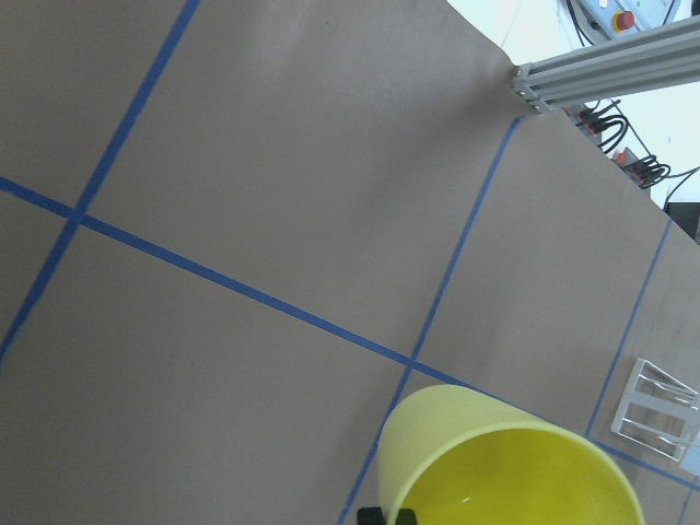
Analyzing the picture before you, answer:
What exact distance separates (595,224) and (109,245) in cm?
66.7

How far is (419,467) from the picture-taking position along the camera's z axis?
0.564 feet

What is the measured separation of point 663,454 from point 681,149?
0.605 m

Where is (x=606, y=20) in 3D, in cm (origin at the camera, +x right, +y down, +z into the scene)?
(42.3, -40.6, 83.8)

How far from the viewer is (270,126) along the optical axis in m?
0.507

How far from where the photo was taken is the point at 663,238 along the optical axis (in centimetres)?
86.1

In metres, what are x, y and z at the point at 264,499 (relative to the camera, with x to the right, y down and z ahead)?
(-0.093, 0.252, 0.548)

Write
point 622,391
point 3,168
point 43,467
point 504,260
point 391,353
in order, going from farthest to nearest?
point 622,391, point 504,260, point 391,353, point 43,467, point 3,168

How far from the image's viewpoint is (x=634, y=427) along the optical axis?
0.886 meters

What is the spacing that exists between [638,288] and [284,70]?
678 mm

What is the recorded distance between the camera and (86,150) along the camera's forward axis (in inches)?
16.98

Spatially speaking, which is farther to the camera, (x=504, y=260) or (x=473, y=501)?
(x=504, y=260)

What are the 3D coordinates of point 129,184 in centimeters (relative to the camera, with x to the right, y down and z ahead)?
(-19.6, -7.2, 45.0)

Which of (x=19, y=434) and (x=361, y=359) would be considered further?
(x=361, y=359)

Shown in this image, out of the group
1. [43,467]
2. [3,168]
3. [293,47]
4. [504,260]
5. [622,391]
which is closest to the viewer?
[3,168]

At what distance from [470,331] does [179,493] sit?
0.392 metres

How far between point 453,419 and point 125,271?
361mm

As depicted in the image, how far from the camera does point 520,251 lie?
27.42 inches

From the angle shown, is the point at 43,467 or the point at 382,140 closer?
the point at 43,467

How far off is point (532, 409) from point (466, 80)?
1.544 ft

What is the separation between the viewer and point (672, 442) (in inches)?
36.73

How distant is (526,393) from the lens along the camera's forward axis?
0.737 metres

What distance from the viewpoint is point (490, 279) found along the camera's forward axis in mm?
676
